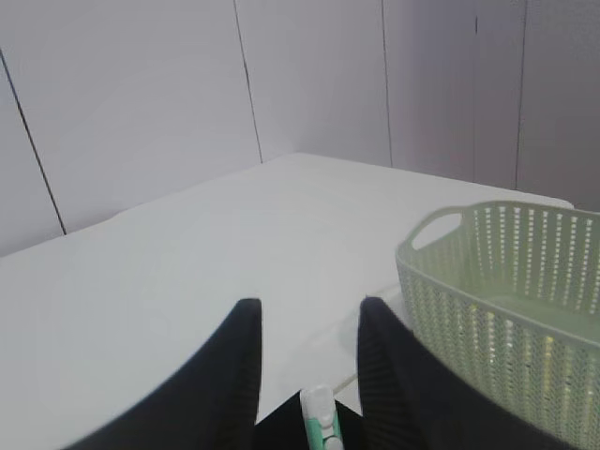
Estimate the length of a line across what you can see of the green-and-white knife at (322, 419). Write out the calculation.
Actual size ≈ 1.5 cm
Edges: (305, 423), (337, 416)
Size in pixels = √((337 − 305)² + (423 − 416)²) = 33 px
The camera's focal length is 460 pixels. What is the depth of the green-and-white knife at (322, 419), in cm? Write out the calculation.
Depth = focal length × actual size ÷ size in pixels = 460 × 1.5 ÷ 33 = 20.9 cm
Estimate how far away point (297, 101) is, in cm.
99.5
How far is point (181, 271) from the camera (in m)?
0.58
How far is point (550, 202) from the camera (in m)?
0.62
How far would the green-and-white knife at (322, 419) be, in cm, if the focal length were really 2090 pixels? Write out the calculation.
Depth = focal length × actual size ÷ size in pixels = 2090 × 1.5 ÷ 33 = 95.0 cm
